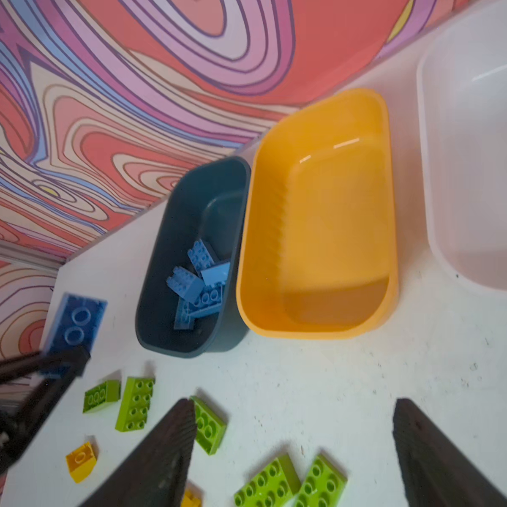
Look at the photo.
Pushing the lime green lego near (138, 389) from its right side in the image, would it travel toward the edge or the middle of the photo? Answer in JSON. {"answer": "the edge"}
If something struck the lime green lego near (138, 389) on its left as seen in the photo, would the lime green lego near (138, 389) move toward the middle or the edge of the frame? Answer in JSON. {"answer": "the middle"}
